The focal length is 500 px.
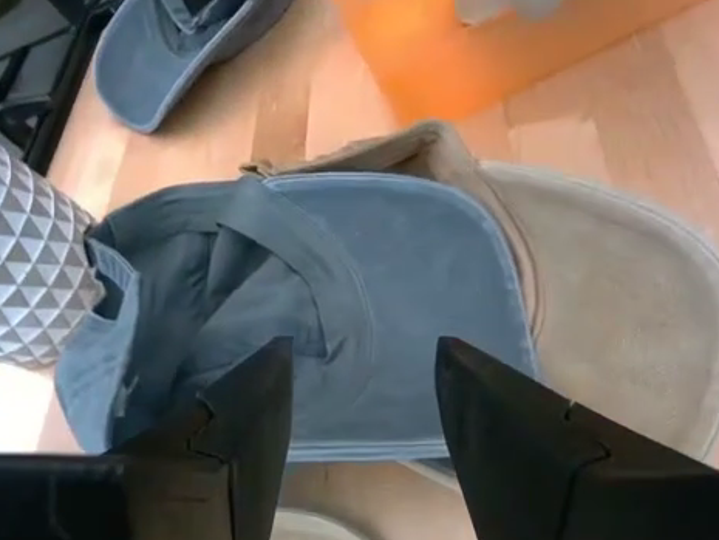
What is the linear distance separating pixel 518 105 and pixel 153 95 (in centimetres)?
33.8

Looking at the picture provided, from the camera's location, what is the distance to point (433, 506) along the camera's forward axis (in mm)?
237

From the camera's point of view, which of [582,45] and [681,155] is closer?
[681,155]

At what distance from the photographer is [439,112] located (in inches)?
13.30

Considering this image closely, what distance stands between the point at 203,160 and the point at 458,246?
0.253m

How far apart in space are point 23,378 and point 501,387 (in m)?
0.398

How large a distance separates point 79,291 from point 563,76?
0.359 m

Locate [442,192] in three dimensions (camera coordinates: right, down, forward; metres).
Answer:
(0.041, -0.039, 0.260)

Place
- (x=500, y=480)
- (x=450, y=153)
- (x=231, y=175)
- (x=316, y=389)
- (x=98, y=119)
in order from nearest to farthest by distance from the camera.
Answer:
(x=500, y=480) < (x=316, y=389) < (x=450, y=153) < (x=231, y=175) < (x=98, y=119)

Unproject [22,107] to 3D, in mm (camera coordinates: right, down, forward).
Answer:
(-362, -175, 502)

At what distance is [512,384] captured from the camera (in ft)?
0.276

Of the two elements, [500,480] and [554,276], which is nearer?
[500,480]

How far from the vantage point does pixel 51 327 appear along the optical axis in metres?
0.327

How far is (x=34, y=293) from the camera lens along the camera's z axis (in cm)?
30.8

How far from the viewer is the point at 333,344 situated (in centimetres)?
24.5

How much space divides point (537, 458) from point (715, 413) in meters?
0.202

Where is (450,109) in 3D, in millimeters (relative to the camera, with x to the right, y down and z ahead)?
(59, -106, 338)

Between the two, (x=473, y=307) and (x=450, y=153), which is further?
(x=450, y=153)

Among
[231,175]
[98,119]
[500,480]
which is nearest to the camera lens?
[500,480]

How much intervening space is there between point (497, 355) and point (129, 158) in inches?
14.91

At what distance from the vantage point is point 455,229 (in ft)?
0.858

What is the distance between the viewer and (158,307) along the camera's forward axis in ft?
0.993

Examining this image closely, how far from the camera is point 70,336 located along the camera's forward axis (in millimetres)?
341
